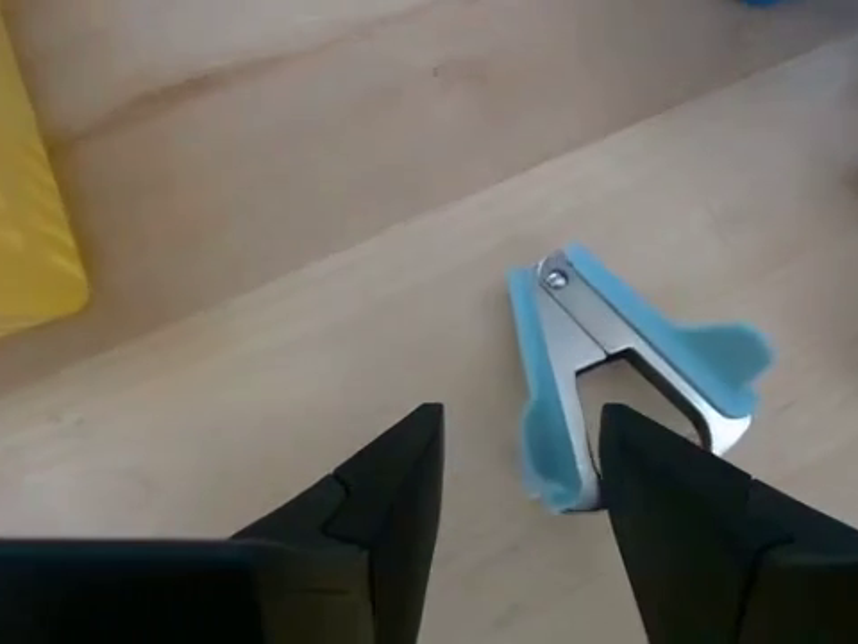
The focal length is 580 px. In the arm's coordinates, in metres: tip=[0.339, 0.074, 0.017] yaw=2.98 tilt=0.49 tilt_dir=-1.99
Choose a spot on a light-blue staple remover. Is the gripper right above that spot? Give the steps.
Light-blue staple remover: at (630, 351)
Spot straight below the gripper: (495, 423)
Gap right in the picture ≈ 0.027 m
Gap up in the picture ≈ 0.016 m
Picture right, in the arm's axes = (cos(yaw), sin(yaw)) = (cos(2.98), sin(2.98)) = (-0.987, 0.161)
Picture up, in the arm's axes = (-sin(yaw), cos(yaw)) = (-0.161, -0.987)
Move = gap right × picture right + gap up × picture up = 0.027 × (-0.987, 0.161) + 0.016 × (-0.161, -0.987) = (-0.029, -0.011) m
Goal = tip + move = (0.339, 0.074) + (-0.029, -0.011) = (0.310, 0.063) m
Distance to move = √((-0.029)² + (-0.011)²) = 0.031 m
Lined up (within 0.02 m)? 0.031 ≥ 0.02, so no
